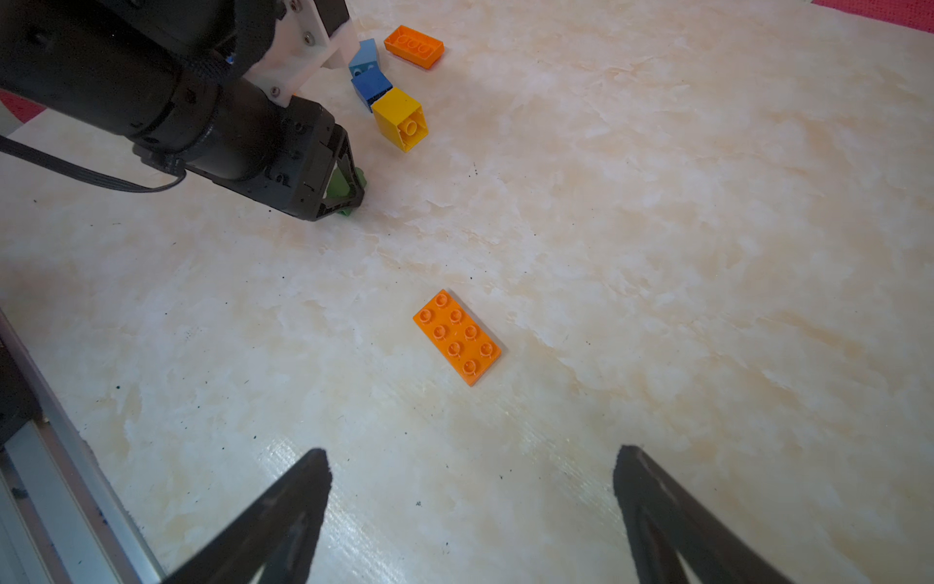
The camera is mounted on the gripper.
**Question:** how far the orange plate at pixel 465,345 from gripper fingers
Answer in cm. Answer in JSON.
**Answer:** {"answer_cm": 14.0}

